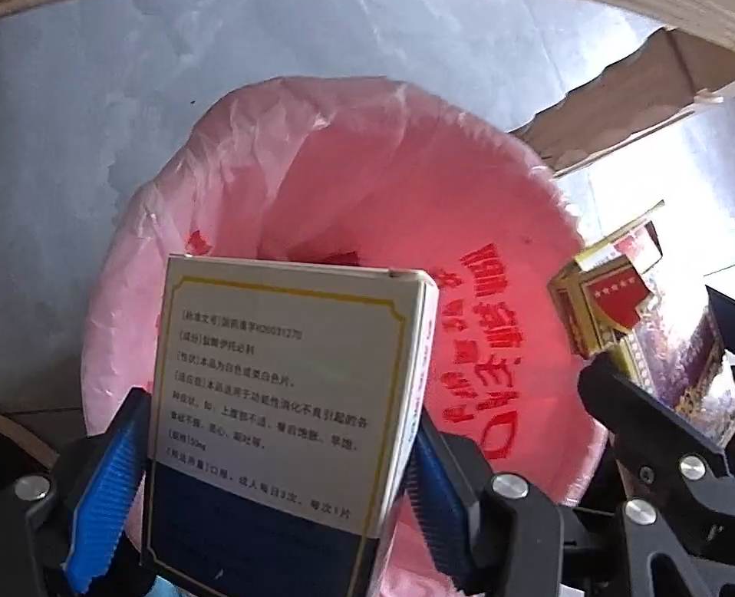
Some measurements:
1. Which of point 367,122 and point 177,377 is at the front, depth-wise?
point 177,377
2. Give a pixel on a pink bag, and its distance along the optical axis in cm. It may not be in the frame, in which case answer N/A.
400,189, 26.7 cm
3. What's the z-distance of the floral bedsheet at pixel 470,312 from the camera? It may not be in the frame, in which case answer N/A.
N/A
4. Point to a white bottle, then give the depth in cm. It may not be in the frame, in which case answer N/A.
N/A
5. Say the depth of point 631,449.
roughly 10.6 cm
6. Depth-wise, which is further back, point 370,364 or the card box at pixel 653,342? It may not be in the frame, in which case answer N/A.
the card box at pixel 653,342
